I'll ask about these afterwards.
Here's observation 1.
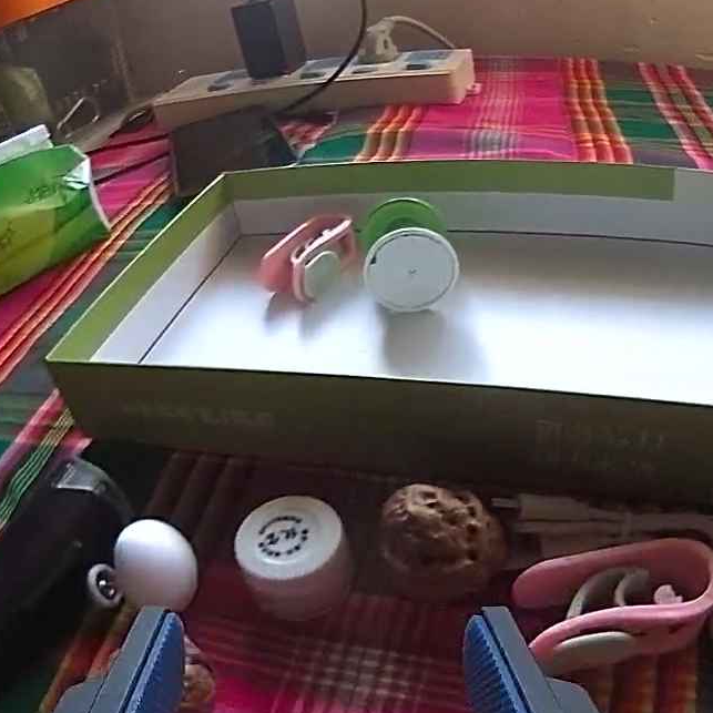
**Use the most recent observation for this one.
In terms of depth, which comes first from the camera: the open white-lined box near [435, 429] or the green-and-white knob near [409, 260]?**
open white-lined box

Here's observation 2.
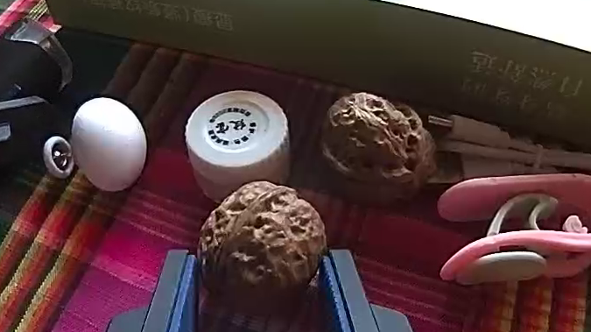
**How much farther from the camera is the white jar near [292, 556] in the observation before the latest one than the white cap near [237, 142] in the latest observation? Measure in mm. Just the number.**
23

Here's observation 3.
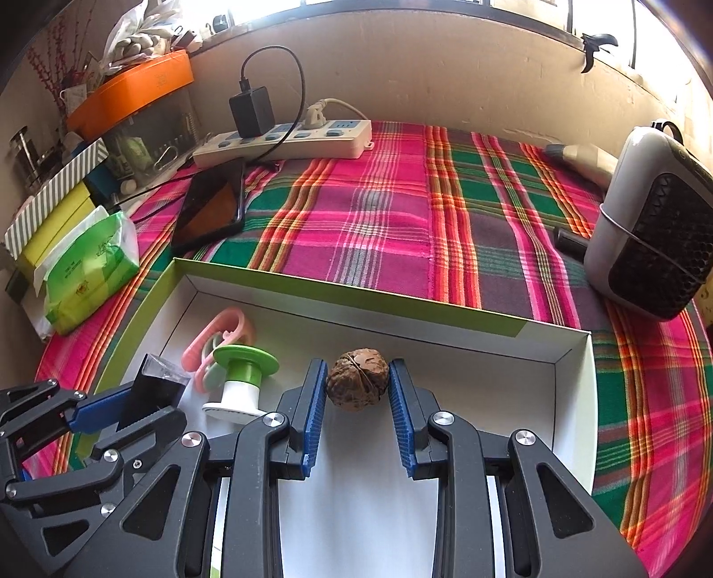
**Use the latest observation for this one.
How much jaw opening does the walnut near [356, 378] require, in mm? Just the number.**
25

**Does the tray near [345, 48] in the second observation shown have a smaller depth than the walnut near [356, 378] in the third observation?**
no

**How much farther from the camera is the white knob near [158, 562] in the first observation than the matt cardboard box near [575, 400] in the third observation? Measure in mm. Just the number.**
75

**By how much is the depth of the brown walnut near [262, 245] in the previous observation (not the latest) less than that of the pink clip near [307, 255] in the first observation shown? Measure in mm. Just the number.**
150

